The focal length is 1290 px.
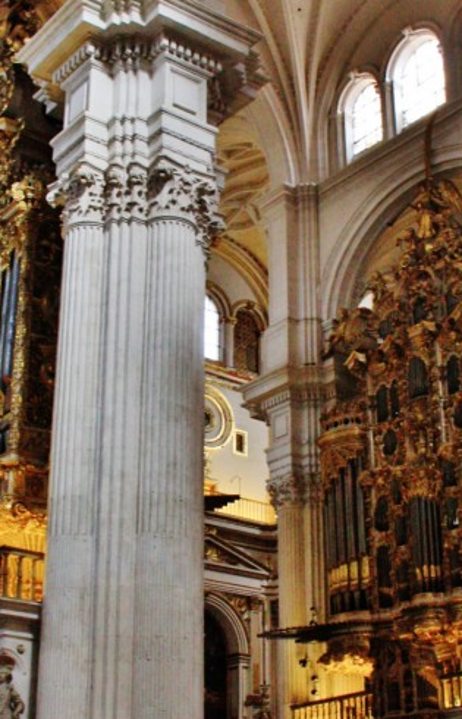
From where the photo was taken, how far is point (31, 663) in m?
13.4

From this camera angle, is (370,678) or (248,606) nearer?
(370,678)

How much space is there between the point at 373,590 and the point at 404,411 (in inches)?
105

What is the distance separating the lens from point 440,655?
1723 cm

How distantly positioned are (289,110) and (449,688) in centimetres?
1086

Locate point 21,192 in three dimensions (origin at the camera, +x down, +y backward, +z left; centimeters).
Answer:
(-226, -1751, 284)

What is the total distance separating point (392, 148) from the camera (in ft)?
70.1

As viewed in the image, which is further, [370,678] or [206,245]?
[370,678]

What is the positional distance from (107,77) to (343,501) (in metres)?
7.60

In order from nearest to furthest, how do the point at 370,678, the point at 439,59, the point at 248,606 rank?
the point at 370,678 < the point at 439,59 < the point at 248,606

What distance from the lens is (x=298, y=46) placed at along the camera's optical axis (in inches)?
891

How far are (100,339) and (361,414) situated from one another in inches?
259

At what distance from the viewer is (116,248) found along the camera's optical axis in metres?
14.4

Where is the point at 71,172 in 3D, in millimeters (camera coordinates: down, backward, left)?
(-2144, -14810, 1834)

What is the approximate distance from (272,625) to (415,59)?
1190 cm

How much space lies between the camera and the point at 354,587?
731 inches

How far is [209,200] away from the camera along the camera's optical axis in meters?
14.7

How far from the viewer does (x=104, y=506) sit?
13.3 meters

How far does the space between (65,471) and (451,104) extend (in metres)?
10.1

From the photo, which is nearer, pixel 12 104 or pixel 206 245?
pixel 206 245

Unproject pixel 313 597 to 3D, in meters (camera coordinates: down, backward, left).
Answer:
(3.72, -19.96, -1.28)

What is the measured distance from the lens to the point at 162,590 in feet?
42.5

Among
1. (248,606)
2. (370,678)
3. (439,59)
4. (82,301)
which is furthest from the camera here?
(248,606)
